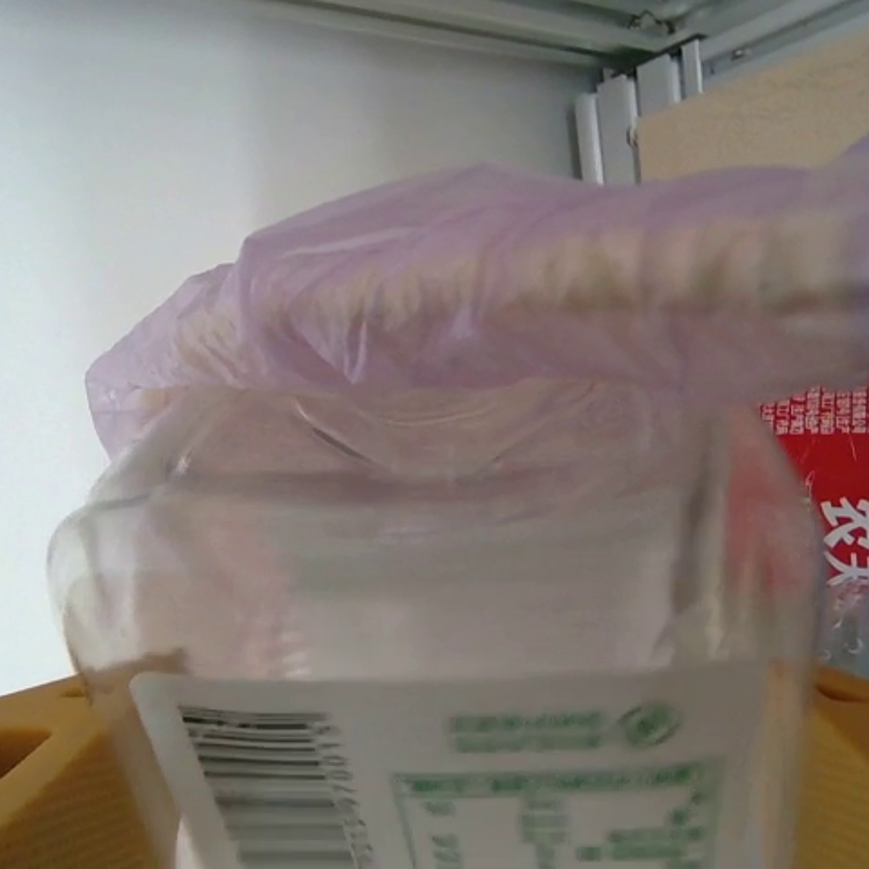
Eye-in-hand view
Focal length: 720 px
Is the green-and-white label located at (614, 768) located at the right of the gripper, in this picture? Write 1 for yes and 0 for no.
1
